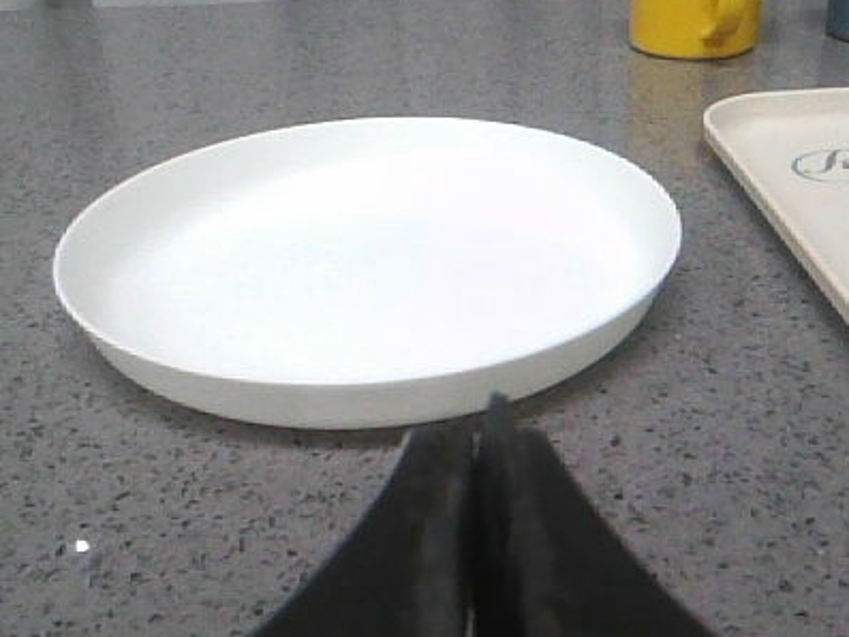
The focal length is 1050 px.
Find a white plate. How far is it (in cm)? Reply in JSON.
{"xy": [353, 270], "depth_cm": 33.5}
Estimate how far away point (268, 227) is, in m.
0.368
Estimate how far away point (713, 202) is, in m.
0.378
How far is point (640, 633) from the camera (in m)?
0.077
